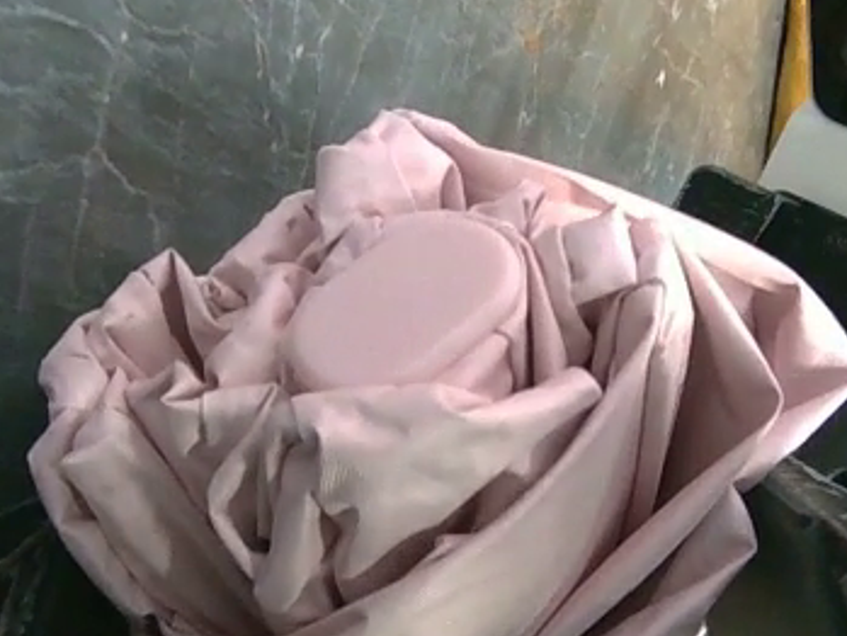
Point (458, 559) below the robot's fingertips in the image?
yes
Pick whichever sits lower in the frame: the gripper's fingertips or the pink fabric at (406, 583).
the pink fabric at (406, 583)
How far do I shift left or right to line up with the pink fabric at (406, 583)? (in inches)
left by 0.1
